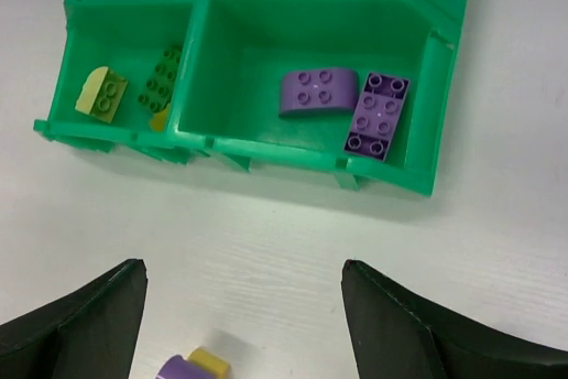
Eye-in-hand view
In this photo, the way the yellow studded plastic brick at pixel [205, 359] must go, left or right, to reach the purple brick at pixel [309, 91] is right.
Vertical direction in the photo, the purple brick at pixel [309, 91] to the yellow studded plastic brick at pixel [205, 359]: down.
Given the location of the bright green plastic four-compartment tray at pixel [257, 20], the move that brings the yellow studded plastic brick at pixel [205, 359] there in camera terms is 41 mm to the right, 264 mm up and 22 mm back.
